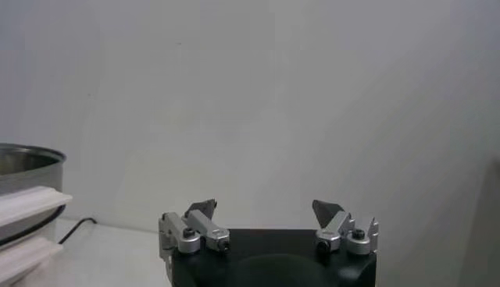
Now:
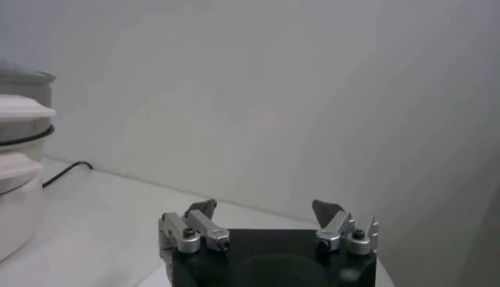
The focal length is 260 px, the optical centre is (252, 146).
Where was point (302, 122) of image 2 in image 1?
[292, 162]
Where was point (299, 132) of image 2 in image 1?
[290, 171]
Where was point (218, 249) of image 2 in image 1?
on the gripper
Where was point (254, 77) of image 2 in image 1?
[244, 125]
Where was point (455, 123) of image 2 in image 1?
[431, 152]
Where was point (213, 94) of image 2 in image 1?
[207, 143]
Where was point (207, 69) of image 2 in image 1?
[200, 120]
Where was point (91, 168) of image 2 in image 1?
[96, 223]
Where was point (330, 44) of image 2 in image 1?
[310, 90]
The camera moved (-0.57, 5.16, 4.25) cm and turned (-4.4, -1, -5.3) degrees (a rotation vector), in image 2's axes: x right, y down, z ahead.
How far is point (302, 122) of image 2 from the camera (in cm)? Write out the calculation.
Same point in image 1: (292, 162)
Lens distortion: small
With the camera's turn undone = (292, 162) rotated by (4.4, 1, 5.3) degrees = (296, 146)
Shift in y = 146 - 122 = 24 px
Pixels from centre = 146 - 146 = 0 px
Depth = (focal length * move down - pixels from centre * move ahead) / shift = (260 * 5.16 - 0 * 4.25) / 24 = (1341.6 - 0) / 24 = 1341.6 / 24 = 55.9 cm
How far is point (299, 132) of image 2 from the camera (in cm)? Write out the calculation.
Same point in image 1: (290, 171)
Lens distortion: small
With the camera's turn undone = (290, 171) rotated by (4.4, 1, 5.3) degrees = (293, 155)
Shift in y = 155 - 132 = 23 px
Pixels from centre = 155 - 146 = 9 px
Depth = (focal length * move down - pixels from centre * move ahead) / shift = (260 * 5.16 - 9 * 4.25) / 23 = (1341.6 - 38.25) / 23 = 1303.35 / 23 = 56.7 cm
